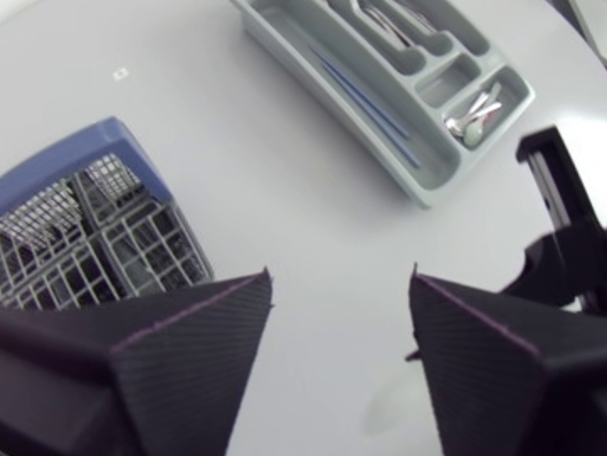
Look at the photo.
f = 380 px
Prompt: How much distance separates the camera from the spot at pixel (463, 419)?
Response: 2.6 inches

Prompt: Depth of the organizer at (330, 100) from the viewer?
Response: 15.0 inches

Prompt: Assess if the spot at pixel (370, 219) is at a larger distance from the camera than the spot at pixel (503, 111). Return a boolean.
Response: False

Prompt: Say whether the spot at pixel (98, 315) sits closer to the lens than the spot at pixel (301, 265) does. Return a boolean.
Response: True

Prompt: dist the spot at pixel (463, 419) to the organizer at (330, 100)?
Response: 14.1 inches

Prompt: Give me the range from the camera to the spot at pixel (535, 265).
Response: 5.0 inches

